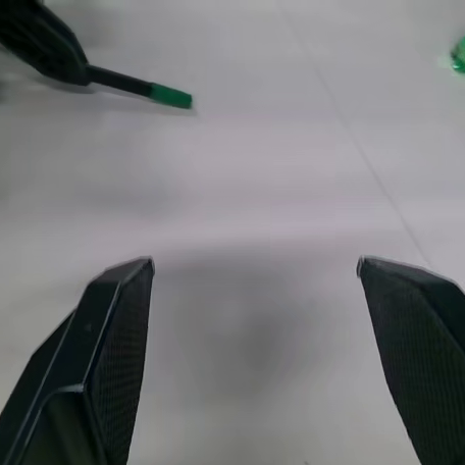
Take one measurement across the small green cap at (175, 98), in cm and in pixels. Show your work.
Actual size ≈ 3.3 cm
Edges: (151, 91), (192, 103)
Size in the image = √((192 - 151)² + (103 - 91)²) = 43 px
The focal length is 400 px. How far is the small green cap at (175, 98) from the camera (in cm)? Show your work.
Depth = focal length · actual size / size in the image = 400 · 3.3 / 43 = 30.7 cm
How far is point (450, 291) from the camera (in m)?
0.072
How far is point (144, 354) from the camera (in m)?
0.085
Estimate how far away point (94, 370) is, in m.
0.060
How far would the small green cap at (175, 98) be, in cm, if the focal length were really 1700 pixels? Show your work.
Depth = focal length · actual size / size in the image = 1700 · 3.3 / 43 = 130.5 cm
